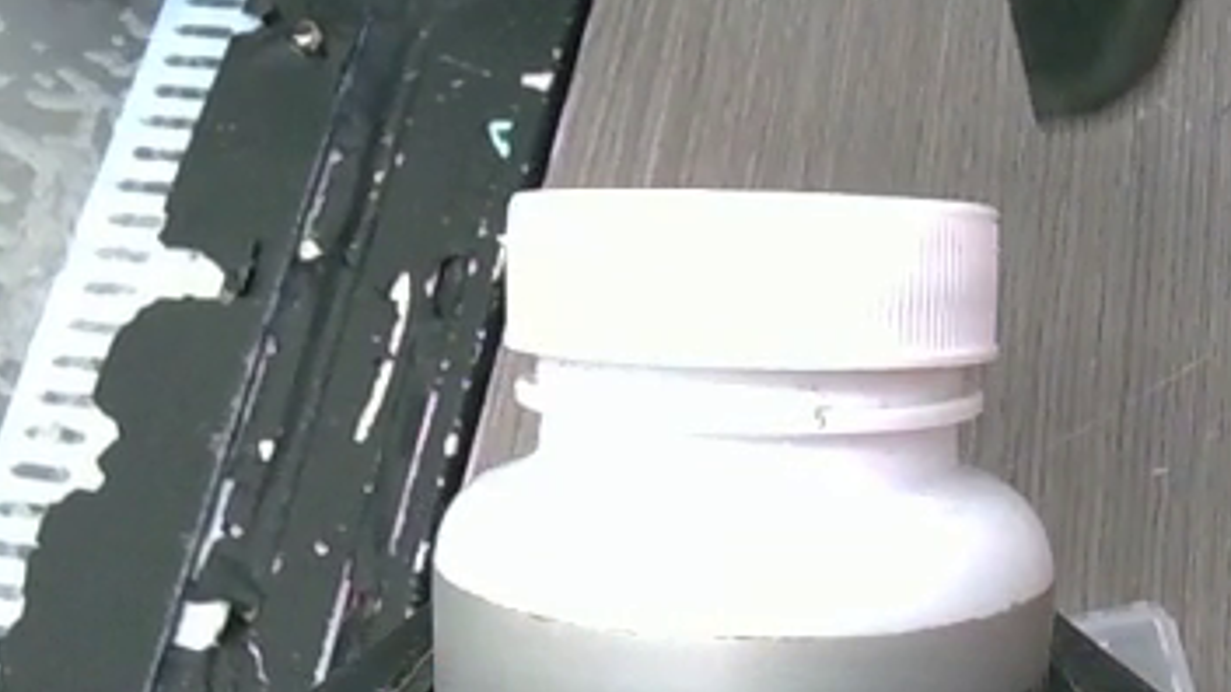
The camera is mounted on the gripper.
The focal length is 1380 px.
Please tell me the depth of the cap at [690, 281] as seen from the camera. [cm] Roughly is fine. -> I'd say 9 centimetres.
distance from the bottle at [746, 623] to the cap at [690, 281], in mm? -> I get 23 millimetres.
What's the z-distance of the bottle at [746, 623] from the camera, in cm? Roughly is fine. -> Roughly 9 centimetres.
